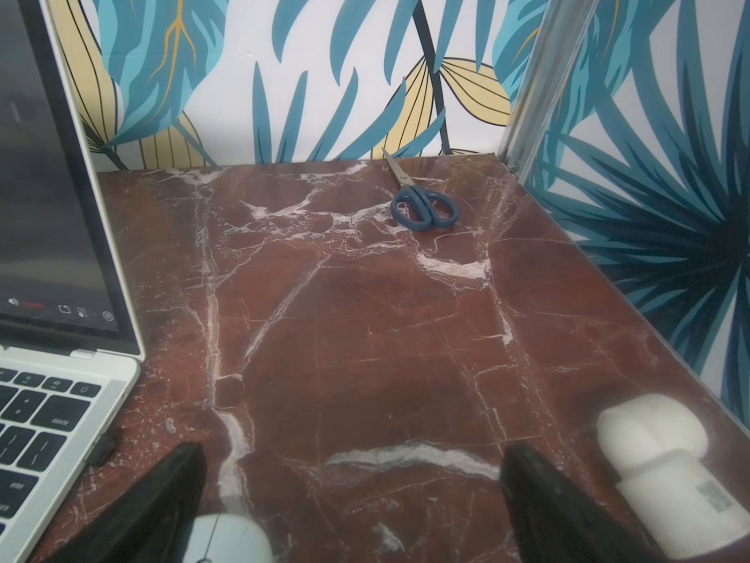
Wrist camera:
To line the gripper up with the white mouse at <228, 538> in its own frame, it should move 0.055 m to the left and 0.072 m down.
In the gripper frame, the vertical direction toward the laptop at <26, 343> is down.
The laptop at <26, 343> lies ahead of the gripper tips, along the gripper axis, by 0.106 m.
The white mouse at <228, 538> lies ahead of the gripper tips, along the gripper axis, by 0.015 m.
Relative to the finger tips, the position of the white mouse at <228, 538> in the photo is lower.
